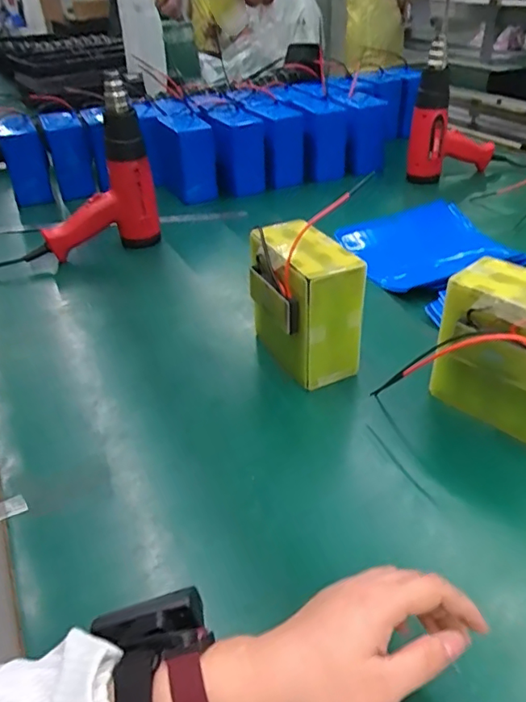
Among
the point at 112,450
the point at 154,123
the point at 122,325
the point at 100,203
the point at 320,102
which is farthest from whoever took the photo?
the point at 320,102

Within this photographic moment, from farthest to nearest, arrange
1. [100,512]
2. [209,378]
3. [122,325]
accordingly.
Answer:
1. [122,325]
2. [209,378]
3. [100,512]

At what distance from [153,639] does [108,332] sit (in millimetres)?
434

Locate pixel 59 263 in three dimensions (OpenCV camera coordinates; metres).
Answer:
(-0.318, -0.137, 0.856)

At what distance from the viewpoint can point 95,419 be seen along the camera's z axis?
1.966 feet

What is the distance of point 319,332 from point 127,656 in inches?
13.94

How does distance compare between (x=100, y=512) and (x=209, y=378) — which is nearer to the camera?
(x=100, y=512)

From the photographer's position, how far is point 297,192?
1.069m

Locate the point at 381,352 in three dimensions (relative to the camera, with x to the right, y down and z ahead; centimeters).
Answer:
(14.7, 0.1, 67.8)

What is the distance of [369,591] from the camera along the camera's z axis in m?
0.321

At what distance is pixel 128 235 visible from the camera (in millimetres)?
903

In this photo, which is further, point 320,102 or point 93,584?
point 320,102

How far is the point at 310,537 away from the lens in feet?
1.561

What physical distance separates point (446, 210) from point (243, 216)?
0.365 m

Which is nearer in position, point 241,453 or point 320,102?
point 241,453

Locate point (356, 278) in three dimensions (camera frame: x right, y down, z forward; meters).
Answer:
(0.098, -0.075, 0.573)

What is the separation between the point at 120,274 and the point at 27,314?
15.4 centimetres

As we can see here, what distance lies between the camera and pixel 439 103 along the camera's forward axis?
3.595 feet

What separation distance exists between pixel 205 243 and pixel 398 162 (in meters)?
0.558

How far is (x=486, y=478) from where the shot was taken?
544 millimetres

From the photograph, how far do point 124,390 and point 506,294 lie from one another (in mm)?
408

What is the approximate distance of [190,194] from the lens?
3.564 feet

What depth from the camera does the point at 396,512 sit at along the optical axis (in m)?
0.490
